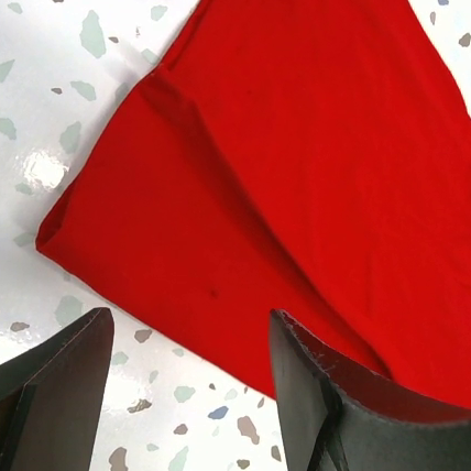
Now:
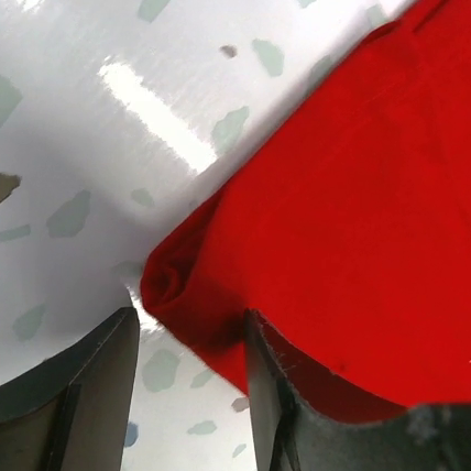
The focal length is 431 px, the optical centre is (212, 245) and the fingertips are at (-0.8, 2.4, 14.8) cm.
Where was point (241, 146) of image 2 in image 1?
[82, 146]
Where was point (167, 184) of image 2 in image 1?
[38, 178]
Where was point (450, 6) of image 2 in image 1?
[196, 41]
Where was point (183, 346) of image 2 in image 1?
[82, 290]
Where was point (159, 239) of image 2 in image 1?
[43, 215]
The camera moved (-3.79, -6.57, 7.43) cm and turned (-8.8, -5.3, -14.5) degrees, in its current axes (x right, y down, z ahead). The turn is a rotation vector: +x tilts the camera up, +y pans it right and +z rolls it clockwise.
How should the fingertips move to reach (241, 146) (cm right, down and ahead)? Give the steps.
Same point in image 1: (82, 146)
Lens distortion: small
Corrected for the turn = (82, 146) rotated by (8.8, 5.3, 14.5) degrees = (156, 51)
Shift in y = 51 - 146 = -95 px
Pixels from centre = 51 - 245 = -194 px
Depth = (focal length · move down - pixels from centre · move ahead) / shift = (431 · (-6.57) - (-194) · 7.43) / (-95) = (-2831.67 - (-1441.42)) / (-95) = -1390.25 / (-95) = 14.6 cm
Right of the camera = (x - centre x) · depth / focal length = (241 - 212) · 14.6 / 431 = 1.0 cm
Down from the camera = (y - centre y) · depth / focal length = (146 - 245) · 14.6 / 431 = -3.4 cm
From the fingertips = (right, down, depth) - fingertips = (1.0, -3.4, 14.6) - (-0.8, 2.4, 14.8) = (1.8, -5.8, -0.2) cm
Is that point where the fingertips would close? no
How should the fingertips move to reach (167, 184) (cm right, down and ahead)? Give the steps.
Same point in image 1: (38, 178)
Lens distortion: small
Corrected for the turn = (38, 178) rotated by (8.8, 5.3, 14.5) degrees = (107, 74)
Shift in y = 74 - 184 = -110 px
Pixels from centre = 74 - 245 = -171 px
Depth = (focal length · move down - pixels from centre · move ahead) / shift = (431 · (-6.57) - (-171) · 7.43) / (-110) = (-2831.67 - (-1270.53)) / (-110) = -1561.14 / (-110) = 14.2 cm
Right of the camera = (x - centre x) · depth / focal length = (167 - 212) · 14.2 / 431 = -1.5 cm
Down from the camera = (y - centre y) · depth / focal length = (184 - 245) · 14.2 / 431 = -2.0 cm
From the fingertips = (right, down, depth) - fingertips = (-1.5, -2.0, 14.2) - (-0.8, 2.4, 14.8) = (-0.7, -4.4, -0.6) cm
Is that point where the fingertips would close? no
